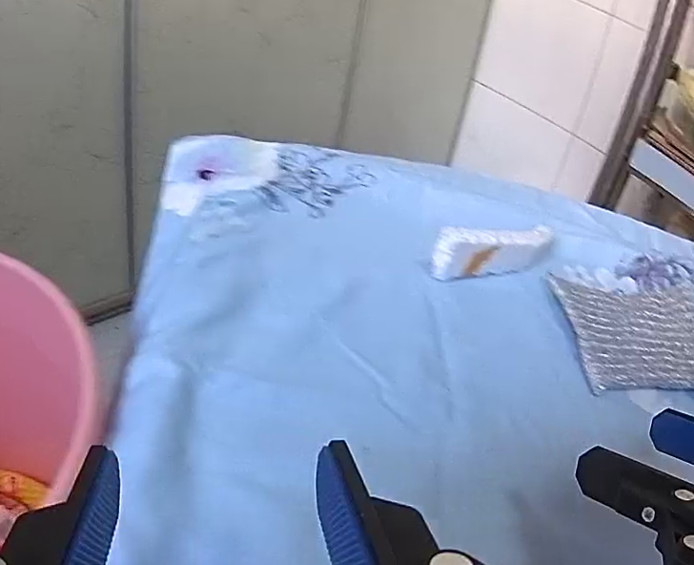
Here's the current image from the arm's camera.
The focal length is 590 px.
What distance is the point at 276,68 from the camera at?
roughly 82 centimeters
Tell which is farther away: the point at 647,431 or the point at 148,381.
the point at 647,431
What is the depth value of the point at 35,224?
roughly 68 centimeters
The point at 148,381 from the point at 35,224, distance?
roughly 56 centimeters
i need the depth for the point at 447,276
roughly 34 centimeters
Estimate the camera's range to the point at 263,50.
roughly 79 centimeters
What's the 3D distance the point at 647,431 to the point at 447,276?
roughly 15 centimeters
What's the z-distance of the point at 325,2 from the camera?
roughly 81 centimeters
